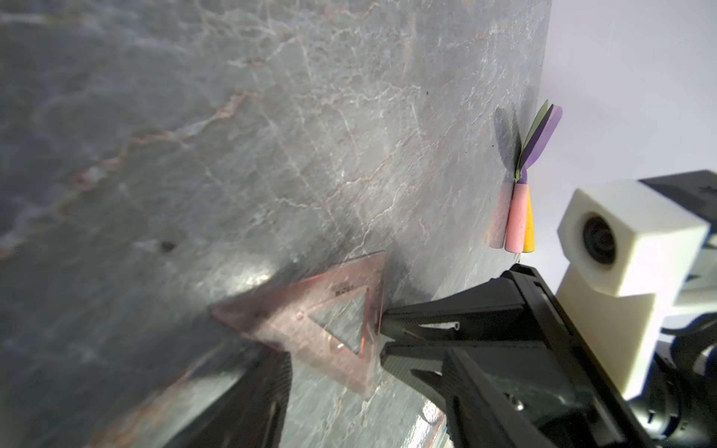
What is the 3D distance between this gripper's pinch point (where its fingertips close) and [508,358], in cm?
6.2

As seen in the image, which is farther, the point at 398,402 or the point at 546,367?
the point at 398,402

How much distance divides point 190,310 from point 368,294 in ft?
0.276

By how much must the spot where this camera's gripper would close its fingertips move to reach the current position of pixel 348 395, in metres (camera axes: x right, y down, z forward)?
(-0.007, 0.039, 0.043)

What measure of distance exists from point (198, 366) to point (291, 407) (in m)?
0.050

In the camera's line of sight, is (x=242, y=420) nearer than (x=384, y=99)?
Yes

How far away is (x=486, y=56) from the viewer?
19.9 centimetres

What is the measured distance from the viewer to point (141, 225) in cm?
5.8

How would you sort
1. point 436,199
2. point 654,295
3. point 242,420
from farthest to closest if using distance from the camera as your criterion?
point 436,199 > point 654,295 > point 242,420

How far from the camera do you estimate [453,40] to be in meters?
0.154

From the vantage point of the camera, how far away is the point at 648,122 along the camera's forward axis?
0.356 metres

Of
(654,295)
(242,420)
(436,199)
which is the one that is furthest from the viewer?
(436,199)

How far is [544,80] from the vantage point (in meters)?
0.393

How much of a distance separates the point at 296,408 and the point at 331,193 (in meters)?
0.088

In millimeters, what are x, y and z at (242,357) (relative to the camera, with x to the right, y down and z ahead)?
(-40, 43, 84)

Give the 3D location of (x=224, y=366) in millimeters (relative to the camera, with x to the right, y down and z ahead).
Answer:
(-43, 43, 80)

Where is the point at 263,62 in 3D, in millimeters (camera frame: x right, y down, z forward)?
(-28, -42, 72)

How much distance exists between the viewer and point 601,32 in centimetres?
34.7

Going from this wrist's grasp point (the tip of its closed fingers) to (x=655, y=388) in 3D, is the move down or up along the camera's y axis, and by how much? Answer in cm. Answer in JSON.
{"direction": "down", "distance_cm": 1.8}

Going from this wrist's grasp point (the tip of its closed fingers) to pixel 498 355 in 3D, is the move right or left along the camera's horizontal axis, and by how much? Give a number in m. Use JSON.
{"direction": "right", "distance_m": 0.058}

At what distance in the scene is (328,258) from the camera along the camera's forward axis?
0.106 m

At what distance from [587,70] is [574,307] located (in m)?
0.420

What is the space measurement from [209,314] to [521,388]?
115mm

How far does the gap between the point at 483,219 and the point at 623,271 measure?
21.2 centimetres

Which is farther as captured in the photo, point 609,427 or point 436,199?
point 436,199

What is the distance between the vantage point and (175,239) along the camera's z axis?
0.208 ft

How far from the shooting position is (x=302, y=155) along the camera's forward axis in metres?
0.087
